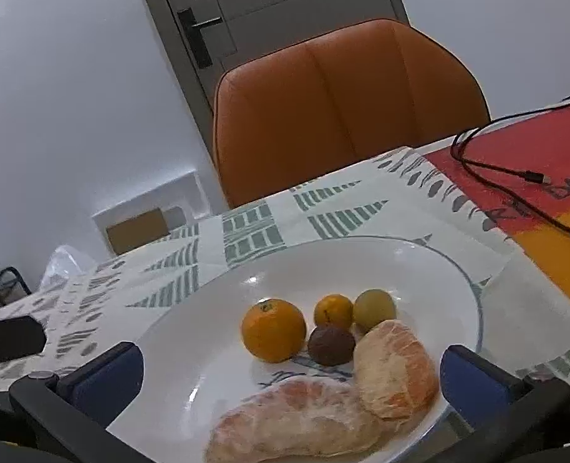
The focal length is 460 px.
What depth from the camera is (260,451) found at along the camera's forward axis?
20.2cm

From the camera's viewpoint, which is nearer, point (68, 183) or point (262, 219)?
point (262, 219)

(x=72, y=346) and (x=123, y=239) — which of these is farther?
(x=123, y=239)

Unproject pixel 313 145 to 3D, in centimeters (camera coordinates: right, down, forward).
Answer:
(4.8, -14.4, 77.5)

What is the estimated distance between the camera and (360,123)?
79.5 cm

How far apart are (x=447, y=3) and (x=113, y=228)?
1.445 metres

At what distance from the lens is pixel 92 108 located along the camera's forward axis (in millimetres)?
1615

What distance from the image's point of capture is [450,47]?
137.4 centimetres

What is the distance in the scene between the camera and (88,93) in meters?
1.595

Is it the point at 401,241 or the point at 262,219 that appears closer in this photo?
the point at 401,241

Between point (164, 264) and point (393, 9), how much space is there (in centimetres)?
151.0

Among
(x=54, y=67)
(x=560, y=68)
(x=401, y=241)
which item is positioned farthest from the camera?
(x=54, y=67)

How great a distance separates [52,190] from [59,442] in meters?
1.888

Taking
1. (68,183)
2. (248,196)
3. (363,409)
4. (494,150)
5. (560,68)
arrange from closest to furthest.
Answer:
1. (363,409)
2. (494,150)
3. (248,196)
4. (560,68)
5. (68,183)

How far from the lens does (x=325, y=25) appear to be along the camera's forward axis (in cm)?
159.3

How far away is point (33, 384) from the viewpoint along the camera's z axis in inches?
3.16

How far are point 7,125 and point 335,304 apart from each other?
1.810m

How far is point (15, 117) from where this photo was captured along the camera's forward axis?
158.5cm

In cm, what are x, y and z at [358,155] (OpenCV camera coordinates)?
(12.8, -13.4, 80.5)

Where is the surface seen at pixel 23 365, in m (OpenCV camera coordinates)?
(-0.254, 0.129, 0.388)

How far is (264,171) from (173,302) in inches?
14.84

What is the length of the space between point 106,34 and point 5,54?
0.437 m

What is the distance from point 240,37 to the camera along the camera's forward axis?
1.583 m
